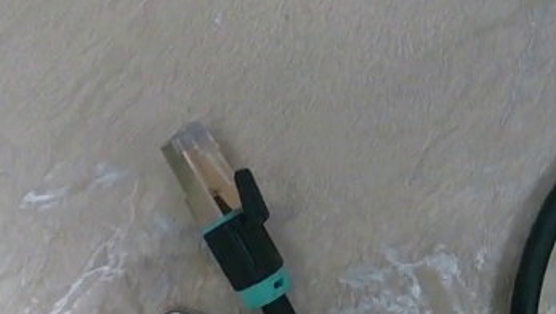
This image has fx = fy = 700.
Could you estimate how far the teal boot at (228,217) is from the camera?
16.0 cm

the depth at pixel (475,242)?
17.2 cm

Are the camera and pixel (7,292) more than 30 cm apart? Return a boolean.
false

Estimate the distance between the camera and pixel (353,112).
17.1 cm

Based on this photo, what's the distance between the teal boot at (228,217) and pixel (353,112)?
3.9 cm

Pixel (148,172) is how far from the camera?
16.9 cm

How far is pixel (475,242) located from pixel (93,164)?
9.3 cm

